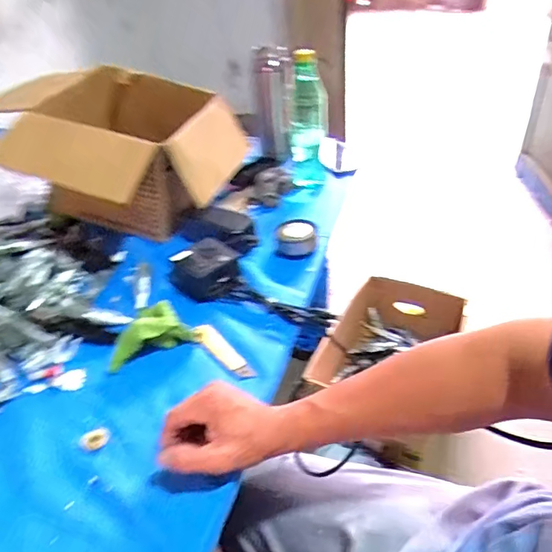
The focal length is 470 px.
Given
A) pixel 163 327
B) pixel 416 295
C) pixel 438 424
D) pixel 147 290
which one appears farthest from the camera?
pixel 416 295

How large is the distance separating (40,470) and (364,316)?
3.366ft

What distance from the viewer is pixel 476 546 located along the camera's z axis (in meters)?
0.39

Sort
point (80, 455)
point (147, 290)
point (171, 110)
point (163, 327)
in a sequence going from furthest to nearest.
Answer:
point (171, 110), point (147, 290), point (163, 327), point (80, 455)

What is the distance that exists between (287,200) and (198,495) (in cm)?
53.7

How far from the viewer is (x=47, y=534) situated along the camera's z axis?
0.41 meters

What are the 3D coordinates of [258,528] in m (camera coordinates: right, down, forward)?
(-0.021, 0.302, 0.557)

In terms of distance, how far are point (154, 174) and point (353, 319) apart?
819 millimetres

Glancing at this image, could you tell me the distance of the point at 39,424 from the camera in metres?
0.50

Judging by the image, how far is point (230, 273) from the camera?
2.111ft

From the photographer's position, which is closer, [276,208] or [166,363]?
[166,363]

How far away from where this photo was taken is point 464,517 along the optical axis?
17.99 inches

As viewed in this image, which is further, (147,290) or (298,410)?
(147,290)

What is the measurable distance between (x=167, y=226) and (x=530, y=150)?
1.57 m

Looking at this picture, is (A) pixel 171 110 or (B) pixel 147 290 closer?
(B) pixel 147 290

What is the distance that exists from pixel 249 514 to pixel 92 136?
0.55m

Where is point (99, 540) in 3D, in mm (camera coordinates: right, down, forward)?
(-154, 232, 408)

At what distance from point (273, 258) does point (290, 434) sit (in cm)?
32.6

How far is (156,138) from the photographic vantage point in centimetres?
86.9

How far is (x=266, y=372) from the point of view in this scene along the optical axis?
0.54 m

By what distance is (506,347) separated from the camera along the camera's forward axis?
37.5 cm

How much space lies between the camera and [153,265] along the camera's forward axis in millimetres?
719

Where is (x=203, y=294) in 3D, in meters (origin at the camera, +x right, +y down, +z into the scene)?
(-0.100, 0.025, 0.640)
